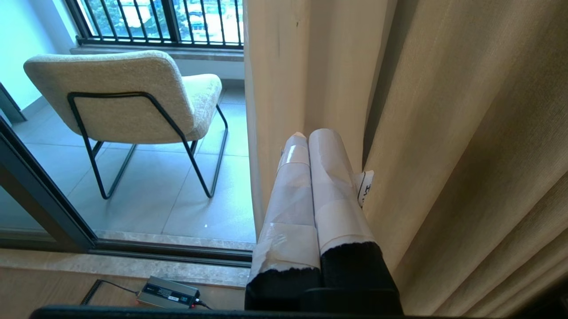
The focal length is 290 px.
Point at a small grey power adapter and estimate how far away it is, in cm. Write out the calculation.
Pixel: (168, 293)
Edges: (142, 288), (195, 301)
Size in the image = sqrt((195 - 142)^2 + (301 - 288)^2) = 55 px
Actual size ≈ 22.7 cm
Depth = focal length * actual size / size in the image = 290 * 22.7 / 55 = 119.7 cm
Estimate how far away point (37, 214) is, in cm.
108.4
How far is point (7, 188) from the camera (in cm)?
97.2
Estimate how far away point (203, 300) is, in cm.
115.5
